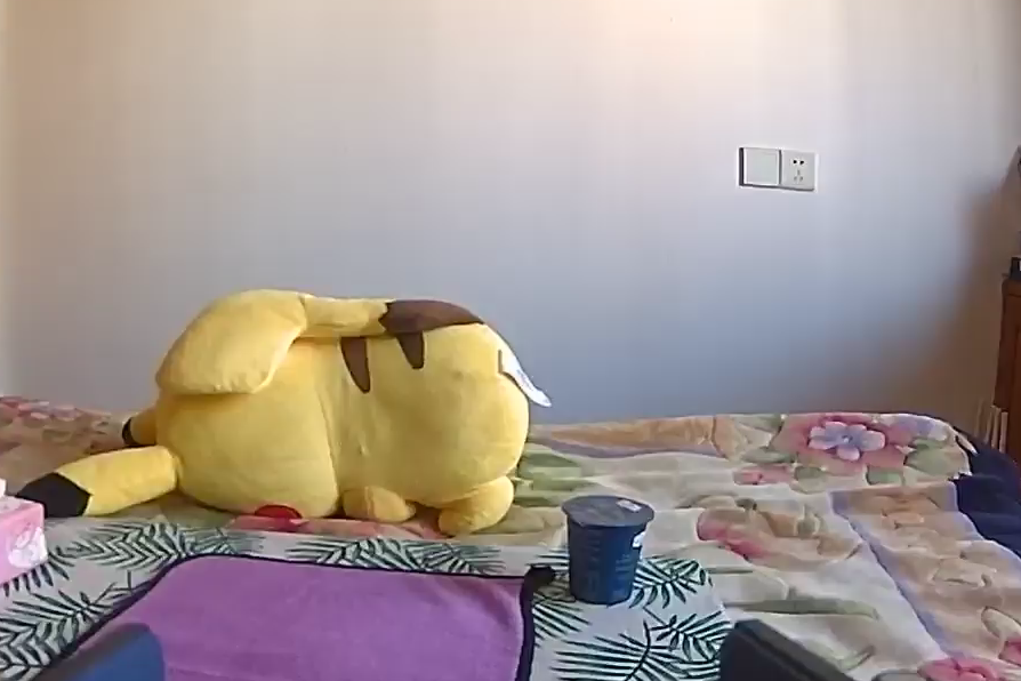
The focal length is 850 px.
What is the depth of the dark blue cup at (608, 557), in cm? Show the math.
Physical size ≈ 8.0 cm
Edge pixels: (608, 495), (608, 603)
Size in pixels = 603 − 495 = 108 px
Depth = focal length × physical size ÷ size in pixels = 850 × 8.0 ÷ 108 = 63.0 cm
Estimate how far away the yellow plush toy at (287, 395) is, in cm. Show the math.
Physical size ≈ 21.3 cm
Edge pixels: (282, 505), (292, 293)
Size in pixels = √((292 − 282)² + (505 − 293)²) = 212 px
Depth = focal length × physical size ÷ size in pixels = 850 × 21.3 ÷ 212 = 85.4 cm
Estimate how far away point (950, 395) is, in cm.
169.6
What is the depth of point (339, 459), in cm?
81.9
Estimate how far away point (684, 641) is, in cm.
54.5
